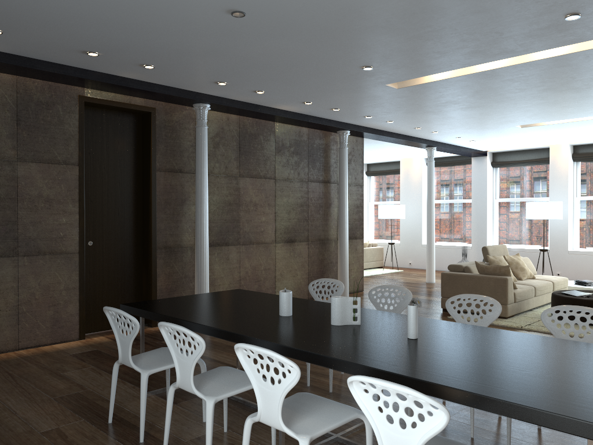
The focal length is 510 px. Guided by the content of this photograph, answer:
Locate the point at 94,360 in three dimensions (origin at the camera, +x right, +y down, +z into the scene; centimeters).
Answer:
(-199, 136, 506)

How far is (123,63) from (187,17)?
152 cm

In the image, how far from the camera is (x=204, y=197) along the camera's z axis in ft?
22.1

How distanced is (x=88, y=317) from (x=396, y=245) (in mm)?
9746

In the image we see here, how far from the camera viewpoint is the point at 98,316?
6.30 m

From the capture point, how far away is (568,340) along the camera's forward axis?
2.85 metres

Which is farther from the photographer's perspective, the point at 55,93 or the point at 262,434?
the point at 55,93

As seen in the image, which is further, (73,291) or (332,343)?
(73,291)

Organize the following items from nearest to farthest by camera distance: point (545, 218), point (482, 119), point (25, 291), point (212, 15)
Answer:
point (212, 15) < point (25, 291) < point (482, 119) < point (545, 218)

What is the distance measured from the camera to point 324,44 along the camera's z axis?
472 cm

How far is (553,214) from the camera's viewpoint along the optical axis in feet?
34.2

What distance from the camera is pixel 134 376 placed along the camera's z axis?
179 inches

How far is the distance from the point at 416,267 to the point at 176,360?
11685mm

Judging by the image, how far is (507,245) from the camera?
41.0 ft

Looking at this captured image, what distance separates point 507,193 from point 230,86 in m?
8.76

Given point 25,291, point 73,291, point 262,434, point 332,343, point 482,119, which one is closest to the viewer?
point 332,343

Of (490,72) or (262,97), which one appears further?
(262,97)

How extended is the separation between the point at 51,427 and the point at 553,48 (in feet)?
17.2

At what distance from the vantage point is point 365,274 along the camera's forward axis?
12.3 m

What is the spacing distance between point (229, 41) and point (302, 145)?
13.0 ft

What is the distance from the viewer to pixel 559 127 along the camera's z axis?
9.07m

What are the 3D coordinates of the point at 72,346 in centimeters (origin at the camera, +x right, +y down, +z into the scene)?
(-246, 136, 563)

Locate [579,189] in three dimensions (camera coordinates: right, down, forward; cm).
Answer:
(631, -73, 1142)
